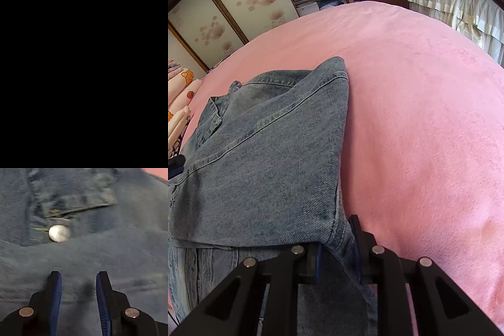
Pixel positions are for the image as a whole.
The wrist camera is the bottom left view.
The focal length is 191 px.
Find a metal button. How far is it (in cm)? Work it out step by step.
Pixel: (59, 233)
Opposite edges: (48, 233), (70, 233)
Span in pixels = 70 - 48 = 22 px
Real span ≈ 1.9 cm
Distance = focal length × real span / span in pixels = 191 × 1.9 / 22 = 16.5 cm
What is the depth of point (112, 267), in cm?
17.2
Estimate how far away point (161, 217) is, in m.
0.200
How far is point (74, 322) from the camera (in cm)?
14.4
